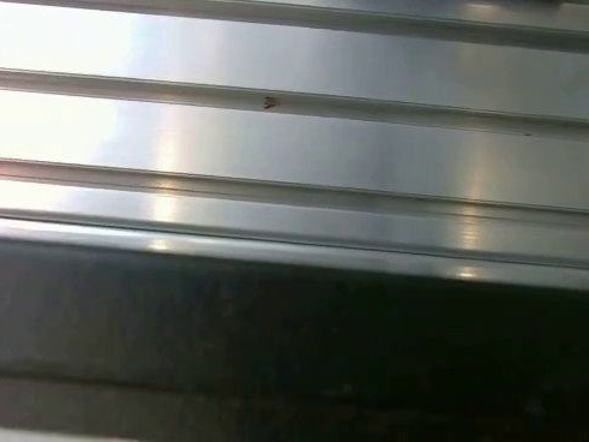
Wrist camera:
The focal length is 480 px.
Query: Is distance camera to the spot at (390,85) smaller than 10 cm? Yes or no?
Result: no
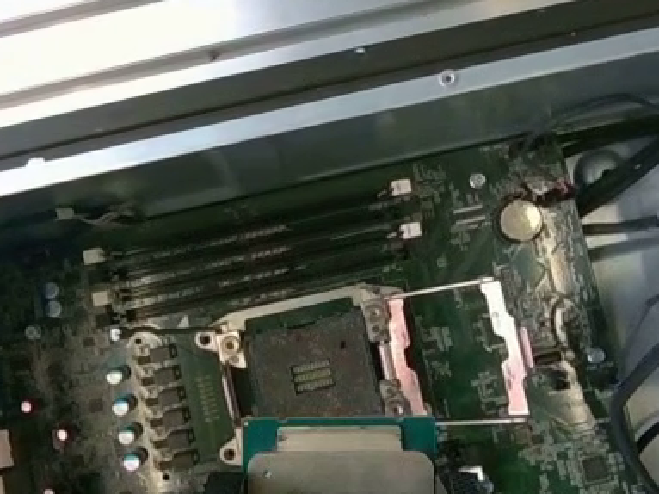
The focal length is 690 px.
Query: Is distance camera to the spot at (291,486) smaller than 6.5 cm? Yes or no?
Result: no
